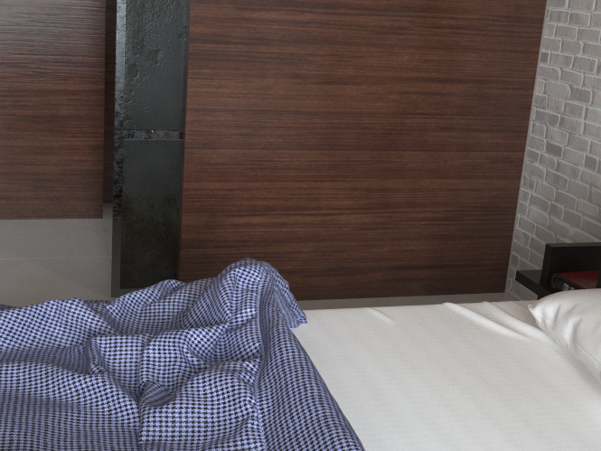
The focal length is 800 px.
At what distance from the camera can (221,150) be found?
3.15 m

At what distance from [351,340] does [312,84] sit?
4.55ft

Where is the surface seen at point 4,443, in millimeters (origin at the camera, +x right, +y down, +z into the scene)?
(-506, 372, 1367)

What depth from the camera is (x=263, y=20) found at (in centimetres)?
304

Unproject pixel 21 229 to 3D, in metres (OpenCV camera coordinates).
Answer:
(-1.45, 0.02, 4.07)

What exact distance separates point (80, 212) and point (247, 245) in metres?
1.40

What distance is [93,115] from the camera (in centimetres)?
416

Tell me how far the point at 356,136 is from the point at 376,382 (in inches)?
62.9

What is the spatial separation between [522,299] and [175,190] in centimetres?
161

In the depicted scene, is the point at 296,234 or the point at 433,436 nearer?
the point at 433,436

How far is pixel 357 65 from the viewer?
3212 millimetres

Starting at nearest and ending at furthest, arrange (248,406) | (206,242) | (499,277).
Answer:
(248,406), (206,242), (499,277)

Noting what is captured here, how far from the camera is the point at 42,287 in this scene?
337 centimetres

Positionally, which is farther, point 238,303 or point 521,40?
point 521,40

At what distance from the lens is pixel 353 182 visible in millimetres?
3365

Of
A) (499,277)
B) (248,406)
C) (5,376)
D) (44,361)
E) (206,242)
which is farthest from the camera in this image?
(499,277)

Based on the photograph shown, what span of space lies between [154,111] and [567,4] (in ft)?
5.65

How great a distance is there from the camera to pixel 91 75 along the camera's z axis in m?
4.10

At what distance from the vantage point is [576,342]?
2.02m

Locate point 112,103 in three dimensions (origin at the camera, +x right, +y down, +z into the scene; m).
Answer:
(-1.07, -0.69, 4.46)

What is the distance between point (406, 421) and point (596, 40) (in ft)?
6.50

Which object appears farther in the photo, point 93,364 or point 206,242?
point 206,242

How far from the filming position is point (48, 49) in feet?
13.1
